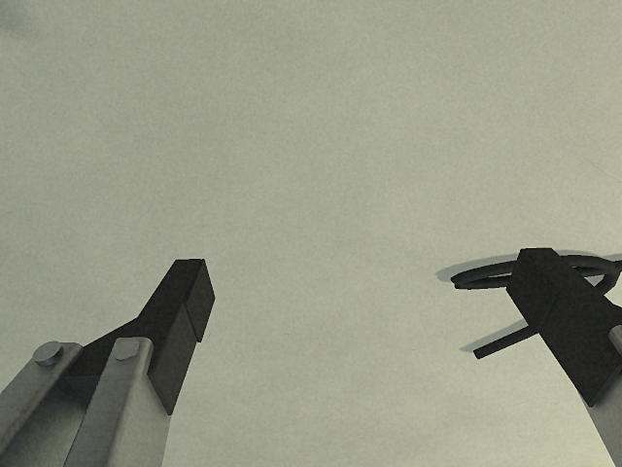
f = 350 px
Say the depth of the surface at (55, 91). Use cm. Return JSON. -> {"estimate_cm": 13.5}
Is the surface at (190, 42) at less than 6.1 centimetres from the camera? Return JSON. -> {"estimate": false}
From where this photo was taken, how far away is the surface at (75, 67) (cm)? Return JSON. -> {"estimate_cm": 13.1}
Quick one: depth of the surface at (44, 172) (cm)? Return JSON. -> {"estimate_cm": 15.5}
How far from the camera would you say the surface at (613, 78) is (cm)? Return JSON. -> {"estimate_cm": 13.3}
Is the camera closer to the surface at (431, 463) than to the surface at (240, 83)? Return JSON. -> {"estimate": false}
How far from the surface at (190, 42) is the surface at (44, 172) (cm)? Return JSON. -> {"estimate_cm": 9.1}
